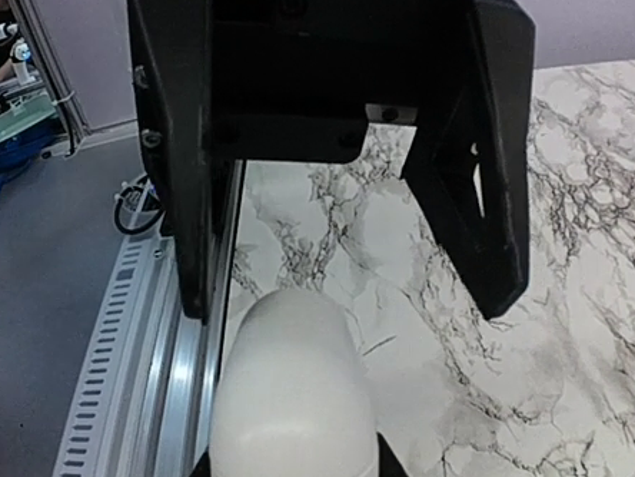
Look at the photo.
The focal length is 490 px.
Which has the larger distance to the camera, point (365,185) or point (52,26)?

point (52,26)

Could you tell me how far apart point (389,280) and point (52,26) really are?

60.9cm

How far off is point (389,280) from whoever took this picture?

40.5cm

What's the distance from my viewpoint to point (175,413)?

34.2cm

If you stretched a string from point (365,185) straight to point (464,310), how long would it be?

18.7cm

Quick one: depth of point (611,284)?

35.4cm

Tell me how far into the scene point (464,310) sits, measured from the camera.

36.8cm

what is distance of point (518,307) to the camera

35.9cm

